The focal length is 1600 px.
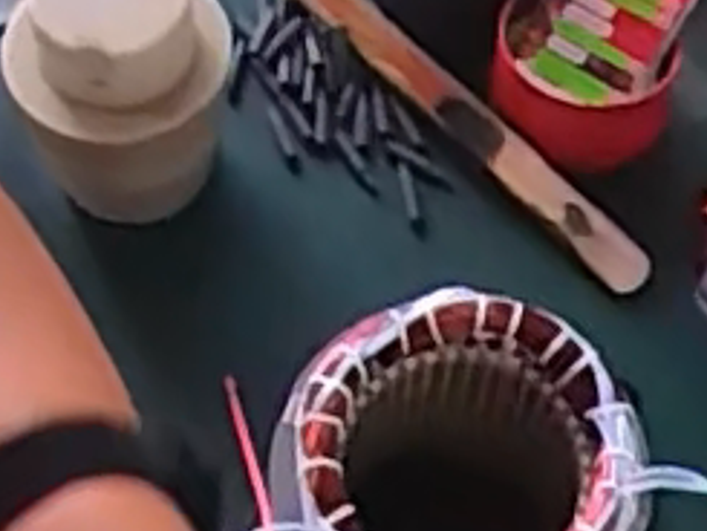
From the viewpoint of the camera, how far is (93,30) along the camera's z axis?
0.796m

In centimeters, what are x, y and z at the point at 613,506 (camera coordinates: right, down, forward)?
(10.4, 9.6, 64.7)

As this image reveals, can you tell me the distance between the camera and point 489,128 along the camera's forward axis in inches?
36.24

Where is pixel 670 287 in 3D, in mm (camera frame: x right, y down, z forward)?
(174, 12, 875)

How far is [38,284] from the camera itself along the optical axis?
390mm

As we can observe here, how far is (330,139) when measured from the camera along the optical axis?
3.059 ft

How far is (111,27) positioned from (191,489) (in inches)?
19.12

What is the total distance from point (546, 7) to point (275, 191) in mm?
192

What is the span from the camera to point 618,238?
0.894 meters

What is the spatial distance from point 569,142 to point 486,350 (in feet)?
0.789

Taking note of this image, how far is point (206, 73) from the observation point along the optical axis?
2.797ft

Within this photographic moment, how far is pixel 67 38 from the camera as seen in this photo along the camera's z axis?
2.606 ft

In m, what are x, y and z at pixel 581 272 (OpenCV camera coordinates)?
(0.128, 0.004, 0.897)

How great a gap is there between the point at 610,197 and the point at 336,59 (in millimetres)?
183

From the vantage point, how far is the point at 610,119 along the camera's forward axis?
0.892 m

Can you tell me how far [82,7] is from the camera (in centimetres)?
80.1

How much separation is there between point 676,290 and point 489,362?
0.683 feet

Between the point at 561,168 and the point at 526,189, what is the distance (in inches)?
0.91
